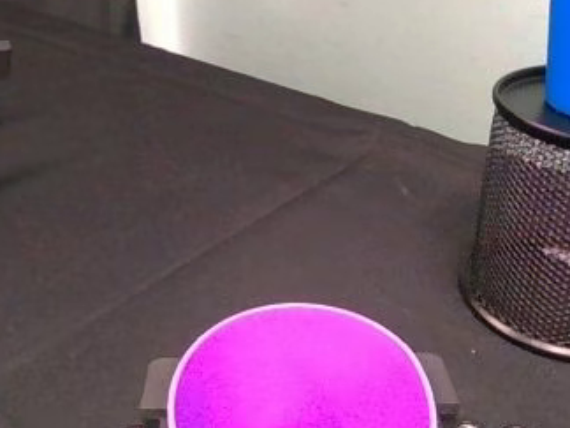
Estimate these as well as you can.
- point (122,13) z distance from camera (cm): 95.1
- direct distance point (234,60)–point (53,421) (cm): 80.2
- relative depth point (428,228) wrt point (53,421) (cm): 12.5
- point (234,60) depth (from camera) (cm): 99.9
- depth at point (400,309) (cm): 32.3
